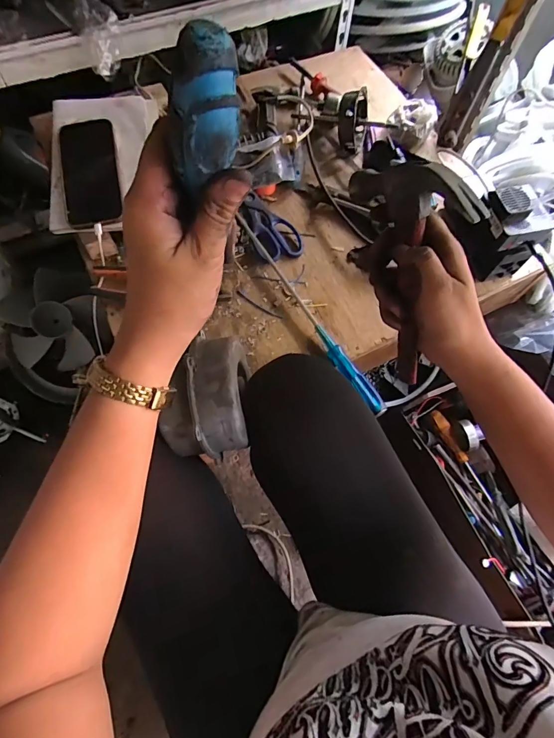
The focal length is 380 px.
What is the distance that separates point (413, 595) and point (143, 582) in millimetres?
266

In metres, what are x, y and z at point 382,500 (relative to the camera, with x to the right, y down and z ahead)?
(0.115, 0.143, 0.418)

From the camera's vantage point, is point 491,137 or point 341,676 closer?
point 341,676

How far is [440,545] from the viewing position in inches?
16.57

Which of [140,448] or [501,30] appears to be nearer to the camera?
[140,448]

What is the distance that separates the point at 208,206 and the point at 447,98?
29.33 inches

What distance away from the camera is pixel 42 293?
675mm

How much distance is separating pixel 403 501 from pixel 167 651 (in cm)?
27.7

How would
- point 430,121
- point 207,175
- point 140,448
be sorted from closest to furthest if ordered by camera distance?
1. point 207,175
2. point 140,448
3. point 430,121

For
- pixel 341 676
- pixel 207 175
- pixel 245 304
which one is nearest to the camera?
pixel 207 175

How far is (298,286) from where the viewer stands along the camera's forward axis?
22.09 inches

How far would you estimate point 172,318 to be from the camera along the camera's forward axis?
223 mm

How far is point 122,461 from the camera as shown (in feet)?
0.767

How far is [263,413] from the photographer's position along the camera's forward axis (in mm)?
440

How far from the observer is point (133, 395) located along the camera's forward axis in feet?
0.746

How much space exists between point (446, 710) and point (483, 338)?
0.790 ft

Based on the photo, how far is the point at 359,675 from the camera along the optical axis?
0.272 m

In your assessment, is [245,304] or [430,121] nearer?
[245,304]

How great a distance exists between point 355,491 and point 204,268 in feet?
1.018

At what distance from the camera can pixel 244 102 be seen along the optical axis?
66.9cm

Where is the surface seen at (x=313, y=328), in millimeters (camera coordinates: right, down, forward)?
(50, -56, 532)

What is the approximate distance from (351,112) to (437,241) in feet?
1.455

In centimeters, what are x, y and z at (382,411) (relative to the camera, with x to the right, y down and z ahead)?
(13.3, 5.3, 48.2)
